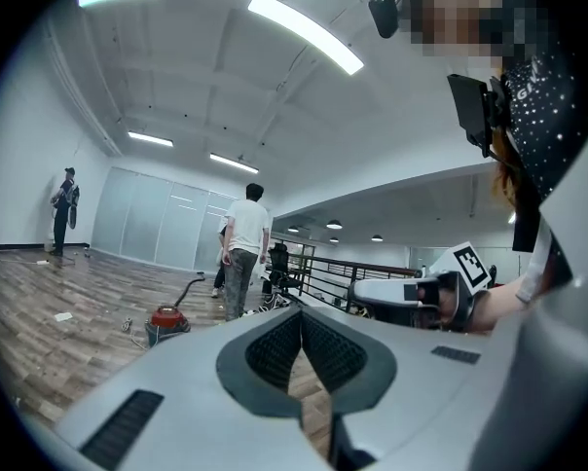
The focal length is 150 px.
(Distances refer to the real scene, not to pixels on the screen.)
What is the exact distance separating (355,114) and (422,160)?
1804 mm

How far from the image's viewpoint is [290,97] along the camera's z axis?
224.3cm

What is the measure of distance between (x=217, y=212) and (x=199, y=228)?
2.412 ft

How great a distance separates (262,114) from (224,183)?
2.488 meters

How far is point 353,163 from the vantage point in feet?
7.981

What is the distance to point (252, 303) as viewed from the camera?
8.400 ft

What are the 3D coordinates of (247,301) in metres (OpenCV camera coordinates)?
(-0.891, 1.261, 2.639)

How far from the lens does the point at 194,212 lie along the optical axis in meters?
3.928

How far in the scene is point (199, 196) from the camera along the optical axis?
399.1 centimetres

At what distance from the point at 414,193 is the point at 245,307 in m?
5.490

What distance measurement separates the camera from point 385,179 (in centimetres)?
183.9

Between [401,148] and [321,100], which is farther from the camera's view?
[321,100]

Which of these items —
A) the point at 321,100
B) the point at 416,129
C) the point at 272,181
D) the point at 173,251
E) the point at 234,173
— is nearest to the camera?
the point at 416,129

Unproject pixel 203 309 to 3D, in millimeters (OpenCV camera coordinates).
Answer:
(-1319, 1089, 1847)

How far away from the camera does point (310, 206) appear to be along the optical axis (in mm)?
3485

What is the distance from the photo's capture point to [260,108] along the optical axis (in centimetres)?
255.5

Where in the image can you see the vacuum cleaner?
(168, 319)

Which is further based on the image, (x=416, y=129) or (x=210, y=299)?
(x=210, y=299)
